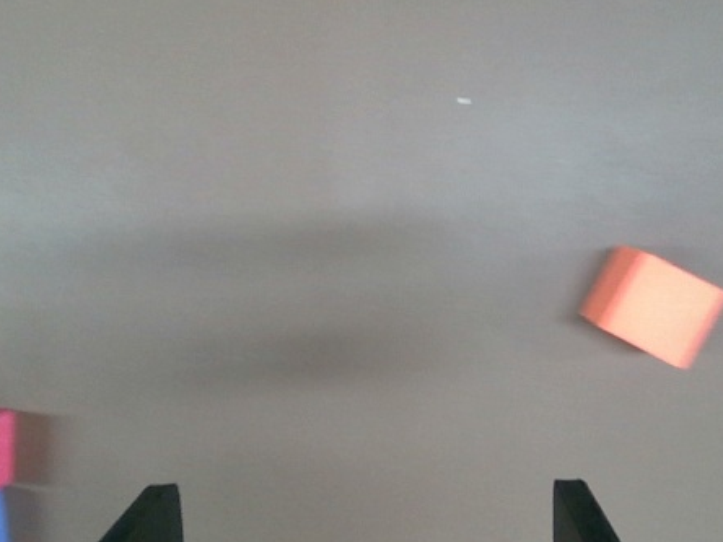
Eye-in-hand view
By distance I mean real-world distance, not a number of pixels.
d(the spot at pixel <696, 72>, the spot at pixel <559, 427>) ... 287 mm
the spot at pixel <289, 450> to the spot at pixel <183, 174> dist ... 233 mm
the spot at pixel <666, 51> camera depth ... 443 mm
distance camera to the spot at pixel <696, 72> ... 442 mm
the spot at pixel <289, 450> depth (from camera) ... 513 mm
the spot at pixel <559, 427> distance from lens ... 482 mm
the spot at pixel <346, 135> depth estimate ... 481 mm
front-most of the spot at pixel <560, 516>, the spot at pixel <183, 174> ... The spot at pixel <560, 516>
